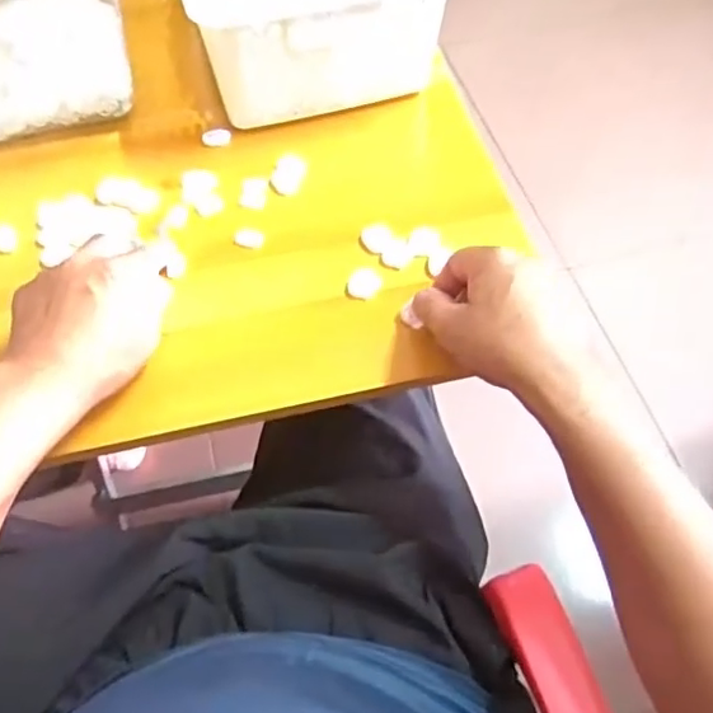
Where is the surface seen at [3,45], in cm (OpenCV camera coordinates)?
(-32.8, -28.9, 63.6)

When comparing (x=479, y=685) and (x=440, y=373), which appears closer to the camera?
(x=479, y=685)

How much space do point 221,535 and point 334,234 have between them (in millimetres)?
230

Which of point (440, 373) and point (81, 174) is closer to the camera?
point (440, 373)

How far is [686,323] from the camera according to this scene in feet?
3.570

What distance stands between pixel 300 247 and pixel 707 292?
31.54 inches

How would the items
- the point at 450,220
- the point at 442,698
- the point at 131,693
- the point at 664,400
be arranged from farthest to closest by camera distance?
the point at 664,400
the point at 450,220
the point at 442,698
the point at 131,693

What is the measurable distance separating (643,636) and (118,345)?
32.4 centimetres

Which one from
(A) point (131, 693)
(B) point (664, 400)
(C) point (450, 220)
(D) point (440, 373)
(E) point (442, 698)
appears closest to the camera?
(A) point (131, 693)

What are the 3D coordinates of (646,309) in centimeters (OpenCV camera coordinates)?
(45.2, -7.5, 113.4)

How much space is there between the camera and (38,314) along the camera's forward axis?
0.419 metres

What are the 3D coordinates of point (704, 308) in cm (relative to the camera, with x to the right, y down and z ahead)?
(51.8, -7.3, 108.4)

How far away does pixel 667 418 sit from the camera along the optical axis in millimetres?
1057

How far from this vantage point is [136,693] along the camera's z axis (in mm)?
345

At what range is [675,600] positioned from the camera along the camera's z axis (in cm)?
33.6

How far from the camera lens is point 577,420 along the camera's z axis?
0.365 metres

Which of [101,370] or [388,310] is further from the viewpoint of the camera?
[388,310]

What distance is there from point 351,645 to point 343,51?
0.412m

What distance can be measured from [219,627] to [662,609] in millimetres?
249

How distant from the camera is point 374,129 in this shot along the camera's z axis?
584 mm

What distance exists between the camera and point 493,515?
93.4 centimetres

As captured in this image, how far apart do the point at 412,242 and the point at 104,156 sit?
267 mm

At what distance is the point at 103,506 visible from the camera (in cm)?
86.5
